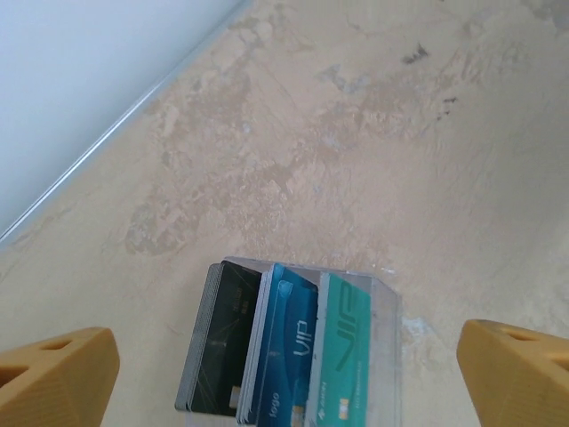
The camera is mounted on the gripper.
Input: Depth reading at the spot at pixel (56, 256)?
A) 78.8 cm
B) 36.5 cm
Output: B) 36.5 cm
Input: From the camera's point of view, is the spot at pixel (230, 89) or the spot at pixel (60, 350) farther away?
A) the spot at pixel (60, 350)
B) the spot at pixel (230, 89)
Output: B) the spot at pixel (230, 89)
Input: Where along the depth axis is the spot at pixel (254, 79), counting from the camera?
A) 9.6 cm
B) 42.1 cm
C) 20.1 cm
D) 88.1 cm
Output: B) 42.1 cm
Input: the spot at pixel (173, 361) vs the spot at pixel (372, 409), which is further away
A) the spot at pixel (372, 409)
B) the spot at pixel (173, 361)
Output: B) the spot at pixel (173, 361)
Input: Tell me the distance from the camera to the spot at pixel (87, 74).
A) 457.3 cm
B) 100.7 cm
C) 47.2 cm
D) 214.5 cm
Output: C) 47.2 cm
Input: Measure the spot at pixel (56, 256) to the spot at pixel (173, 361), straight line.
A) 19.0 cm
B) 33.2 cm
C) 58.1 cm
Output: A) 19.0 cm
